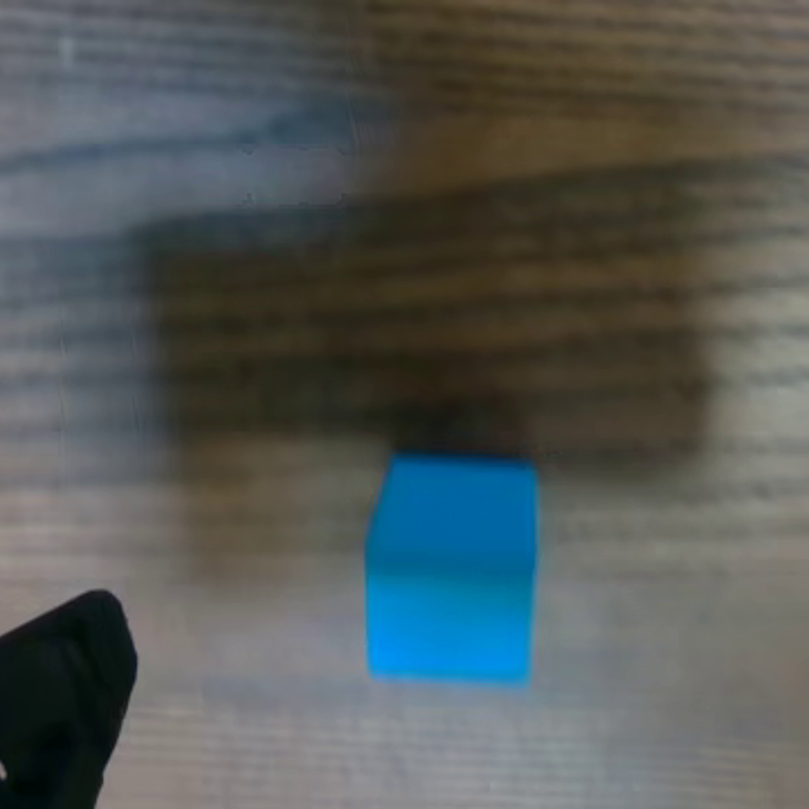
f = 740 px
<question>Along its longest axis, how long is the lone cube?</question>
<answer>0.038 m</answer>
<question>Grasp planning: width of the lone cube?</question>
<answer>0.025 m</answer>
